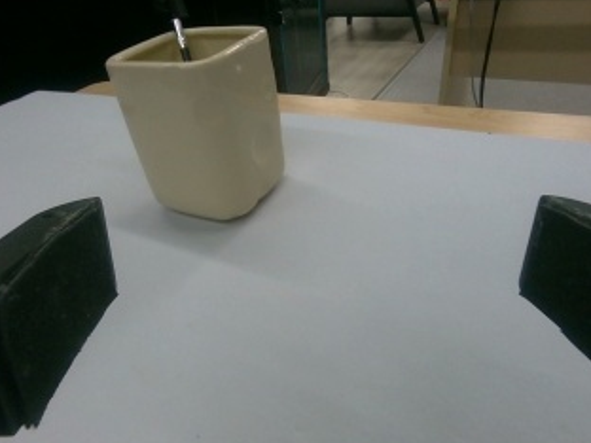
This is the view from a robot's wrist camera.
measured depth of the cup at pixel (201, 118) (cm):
22.8
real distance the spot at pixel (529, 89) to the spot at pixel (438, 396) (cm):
168.4
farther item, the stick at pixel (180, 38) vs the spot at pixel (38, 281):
stick at pixel (180, 38)
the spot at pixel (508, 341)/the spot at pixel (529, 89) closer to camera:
spot at pixel (508, 341)
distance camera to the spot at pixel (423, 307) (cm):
20.5
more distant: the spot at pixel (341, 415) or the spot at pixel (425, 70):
spot at pixel (425, 70)
